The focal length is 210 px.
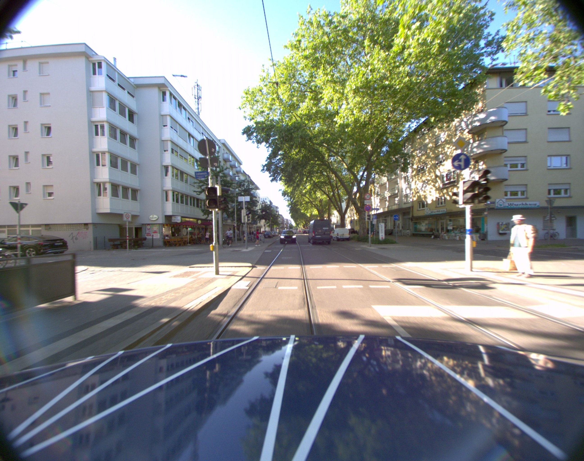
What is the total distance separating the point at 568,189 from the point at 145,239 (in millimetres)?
41724

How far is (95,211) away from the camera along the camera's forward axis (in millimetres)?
18182

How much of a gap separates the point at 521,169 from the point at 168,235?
37199 millimetres

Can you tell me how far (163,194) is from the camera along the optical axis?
2194cm

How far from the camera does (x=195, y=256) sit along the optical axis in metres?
13.9

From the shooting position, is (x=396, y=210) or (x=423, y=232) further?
(x=396, y=210)

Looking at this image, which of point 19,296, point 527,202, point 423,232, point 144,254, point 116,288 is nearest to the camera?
point 19,296

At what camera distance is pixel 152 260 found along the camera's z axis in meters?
12.8

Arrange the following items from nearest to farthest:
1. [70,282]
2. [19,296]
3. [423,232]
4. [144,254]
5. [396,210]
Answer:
[19,296] → [70,282] → [144,254] → [423,232] → [396,210]

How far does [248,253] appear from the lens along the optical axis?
50.6ft

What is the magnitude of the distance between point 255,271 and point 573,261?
14.0 m

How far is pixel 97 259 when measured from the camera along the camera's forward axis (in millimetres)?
13665

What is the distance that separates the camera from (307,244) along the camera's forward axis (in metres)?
23.9

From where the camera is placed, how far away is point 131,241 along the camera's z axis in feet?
60.9

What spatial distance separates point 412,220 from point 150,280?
35148mm

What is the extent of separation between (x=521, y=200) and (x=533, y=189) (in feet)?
5.02

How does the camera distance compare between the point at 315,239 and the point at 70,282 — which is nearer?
the point at 70,282

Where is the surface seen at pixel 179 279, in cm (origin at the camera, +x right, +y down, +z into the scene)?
(-401, 164, 722)

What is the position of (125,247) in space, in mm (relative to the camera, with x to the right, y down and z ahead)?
(-15304, 1328, 18739)

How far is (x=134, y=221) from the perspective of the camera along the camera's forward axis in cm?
2161

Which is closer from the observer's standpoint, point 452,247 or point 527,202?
point 452,247

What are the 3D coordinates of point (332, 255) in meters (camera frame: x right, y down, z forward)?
(2.53, 1.46, 13.10)

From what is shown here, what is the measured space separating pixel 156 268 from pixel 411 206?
1373 inches
